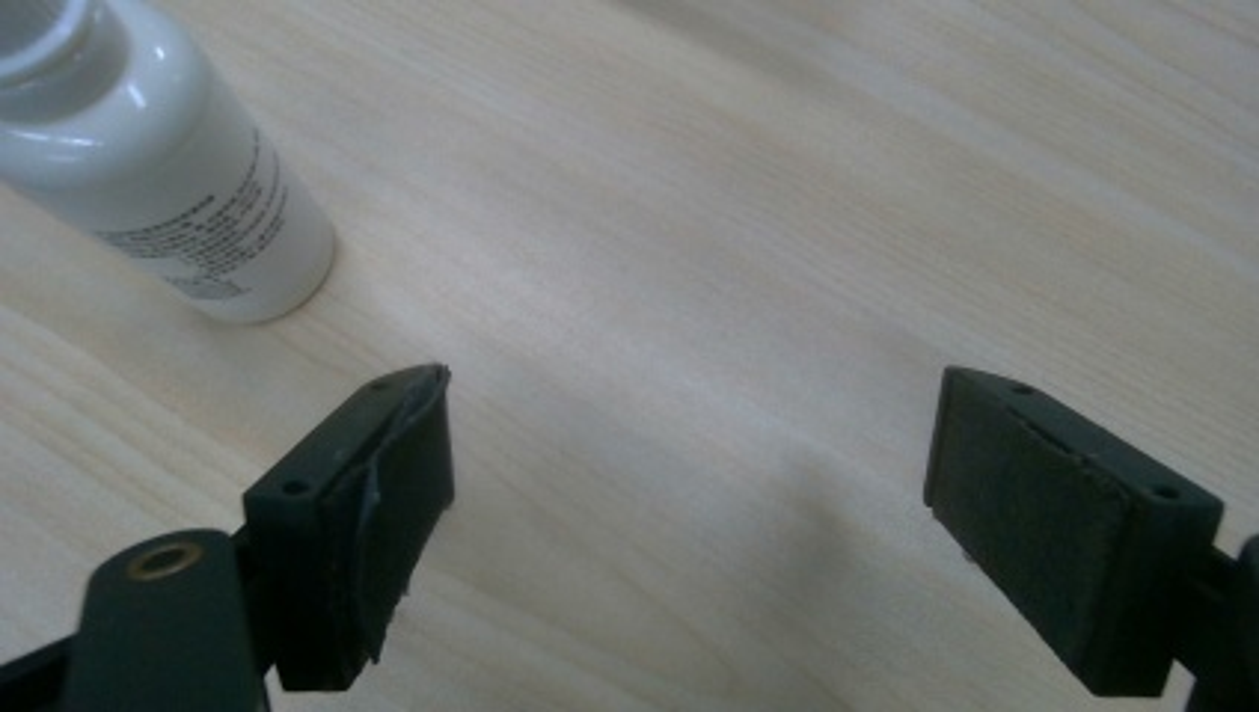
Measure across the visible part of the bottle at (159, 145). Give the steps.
Actual size ≈ 2.8 cm
Edge pixels: (100, 238), (211, 65)
Size in pixels = √((211 − 100)² + (238 − 65)²) = 206 px
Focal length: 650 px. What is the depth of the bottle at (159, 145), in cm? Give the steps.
Distance = focal length × actual size ÷ size in pixels = 650 × 2.8 ÷ 206 = 8.8 cm
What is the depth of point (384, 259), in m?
0.131
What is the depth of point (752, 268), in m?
0.134
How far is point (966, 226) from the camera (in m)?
0.140
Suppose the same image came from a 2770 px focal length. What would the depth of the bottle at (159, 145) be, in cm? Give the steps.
Distance = focal length × actual size ÷ size in pixels = 2770 × 2.8 ÷ 206 = 37.7 cm
